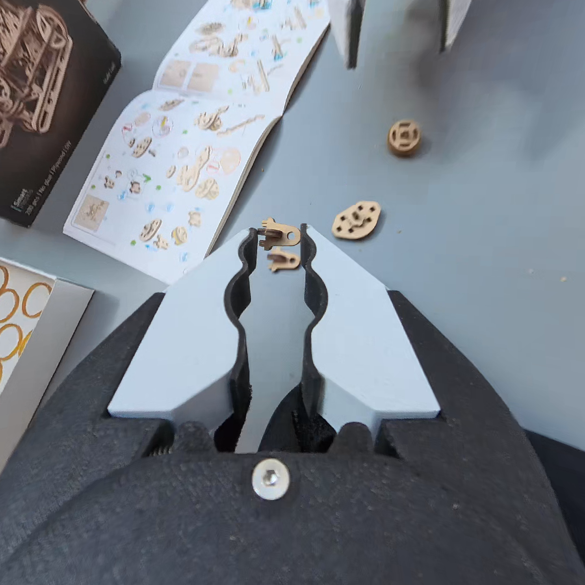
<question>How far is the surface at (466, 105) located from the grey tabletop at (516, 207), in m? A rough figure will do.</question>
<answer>0.08 metres.</answer>
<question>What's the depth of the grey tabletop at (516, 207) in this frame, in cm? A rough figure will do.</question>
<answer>18 centimetres.</answer>
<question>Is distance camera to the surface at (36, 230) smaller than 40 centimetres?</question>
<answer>Yes.</answer>
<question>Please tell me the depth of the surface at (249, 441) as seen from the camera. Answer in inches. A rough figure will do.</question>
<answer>7 inches.</answer>
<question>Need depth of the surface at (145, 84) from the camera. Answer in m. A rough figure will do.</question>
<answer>0.28 metres.</answer>
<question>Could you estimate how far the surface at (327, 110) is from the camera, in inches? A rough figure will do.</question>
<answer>9 inches.</answer>
